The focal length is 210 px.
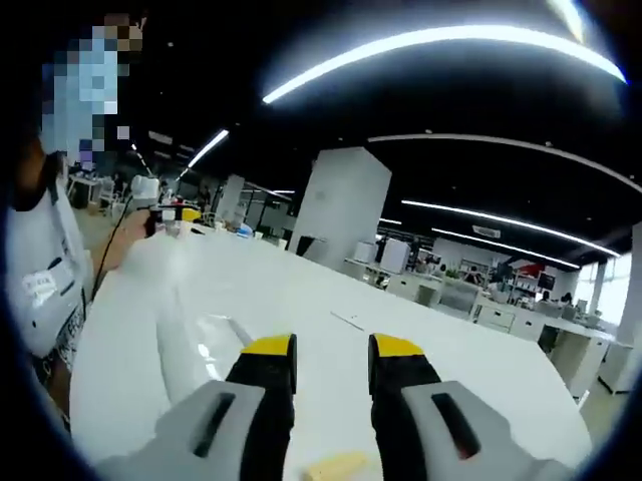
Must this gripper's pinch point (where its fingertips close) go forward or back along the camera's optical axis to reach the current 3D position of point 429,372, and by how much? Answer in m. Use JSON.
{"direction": "back", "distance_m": 0.060}

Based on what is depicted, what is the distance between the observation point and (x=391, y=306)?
0.822 m

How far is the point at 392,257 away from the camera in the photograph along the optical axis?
8.565 ft

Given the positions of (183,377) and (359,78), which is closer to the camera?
(183,377)

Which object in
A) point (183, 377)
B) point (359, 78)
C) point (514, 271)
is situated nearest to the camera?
point (183, 377)

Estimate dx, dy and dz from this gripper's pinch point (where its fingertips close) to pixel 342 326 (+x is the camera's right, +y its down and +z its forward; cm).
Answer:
(1.2, 14.4, 35.8)

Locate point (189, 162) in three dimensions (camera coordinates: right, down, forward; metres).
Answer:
(-3.959, -2.236, 4.530)

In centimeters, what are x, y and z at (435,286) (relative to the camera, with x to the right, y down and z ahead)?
(128.9, 53.0, 239.5)

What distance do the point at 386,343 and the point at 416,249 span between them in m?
5.047

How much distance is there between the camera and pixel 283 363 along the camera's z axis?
0.255ft

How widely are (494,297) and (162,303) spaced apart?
3.408m

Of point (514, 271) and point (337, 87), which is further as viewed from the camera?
point (514, 271)

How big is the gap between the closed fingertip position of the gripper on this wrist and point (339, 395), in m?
0.174

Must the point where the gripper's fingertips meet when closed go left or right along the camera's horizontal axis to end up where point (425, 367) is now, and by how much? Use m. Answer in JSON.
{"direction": "right", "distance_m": 0.027}

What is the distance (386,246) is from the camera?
2674 mm

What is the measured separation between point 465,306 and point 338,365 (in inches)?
79.08

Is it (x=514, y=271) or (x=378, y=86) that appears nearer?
(x=378, y=86)

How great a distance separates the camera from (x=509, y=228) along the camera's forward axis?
3798mm

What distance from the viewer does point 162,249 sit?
1.860 ft

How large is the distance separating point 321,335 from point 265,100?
119.86 inches

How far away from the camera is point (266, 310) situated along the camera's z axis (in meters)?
0.444

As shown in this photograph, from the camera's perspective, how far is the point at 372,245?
2.936 metres

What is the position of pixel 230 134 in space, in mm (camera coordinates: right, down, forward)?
(-2183, -2325, 3687)

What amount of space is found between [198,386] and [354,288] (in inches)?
34.70

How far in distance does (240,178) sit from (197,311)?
18.907 ft

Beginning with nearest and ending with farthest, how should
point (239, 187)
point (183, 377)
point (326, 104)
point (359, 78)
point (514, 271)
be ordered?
point (183, 377)
point (359, 78)
point (326, 104)
point (514, 271)
point (239, 187)

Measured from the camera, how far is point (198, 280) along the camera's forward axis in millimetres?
460
